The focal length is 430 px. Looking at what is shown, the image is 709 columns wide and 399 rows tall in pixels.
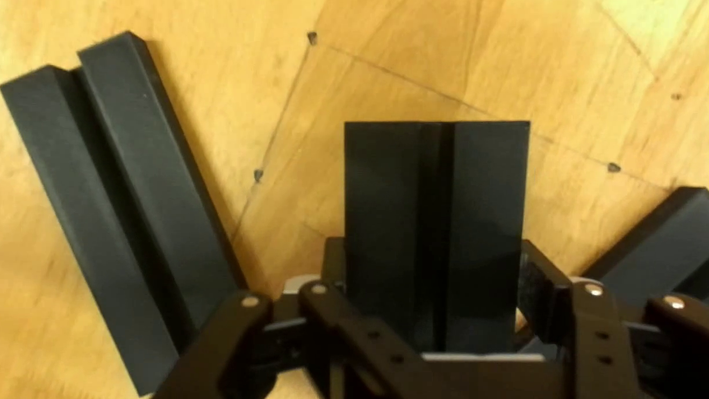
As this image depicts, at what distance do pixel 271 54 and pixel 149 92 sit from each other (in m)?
0.056

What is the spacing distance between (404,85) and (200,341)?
5.71 inches

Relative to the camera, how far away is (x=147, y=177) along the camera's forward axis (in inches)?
7.45

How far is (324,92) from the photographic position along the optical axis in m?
0.199

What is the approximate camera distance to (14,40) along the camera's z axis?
0.648 feet

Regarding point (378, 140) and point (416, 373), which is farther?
point (378, 140)

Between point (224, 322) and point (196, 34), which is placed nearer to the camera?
point (224, 322)

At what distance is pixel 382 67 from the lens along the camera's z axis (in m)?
0.198

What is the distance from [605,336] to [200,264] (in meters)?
0.158

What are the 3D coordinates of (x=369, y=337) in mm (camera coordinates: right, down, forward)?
(3, 30, 93)

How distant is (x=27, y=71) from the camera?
19.9cm

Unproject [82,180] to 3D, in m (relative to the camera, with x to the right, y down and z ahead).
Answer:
(-0.121, -0.008, 0.188)

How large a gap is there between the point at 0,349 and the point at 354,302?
188 mm

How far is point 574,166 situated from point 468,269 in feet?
0.290

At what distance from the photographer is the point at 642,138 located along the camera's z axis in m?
0.200

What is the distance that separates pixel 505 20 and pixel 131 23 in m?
0.173

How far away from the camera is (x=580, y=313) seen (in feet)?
0.343

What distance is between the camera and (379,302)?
155 millimetres

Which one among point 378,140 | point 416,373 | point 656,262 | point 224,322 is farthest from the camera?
point 656,262

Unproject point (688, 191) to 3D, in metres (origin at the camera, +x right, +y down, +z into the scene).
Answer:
(0.150, -0.004, 0.193)

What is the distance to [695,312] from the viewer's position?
0.111m

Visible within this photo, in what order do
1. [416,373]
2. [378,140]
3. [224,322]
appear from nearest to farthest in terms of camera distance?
1. [416,373]
2. [224,322]
3. [378,140]

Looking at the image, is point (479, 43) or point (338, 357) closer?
point (338, 357)
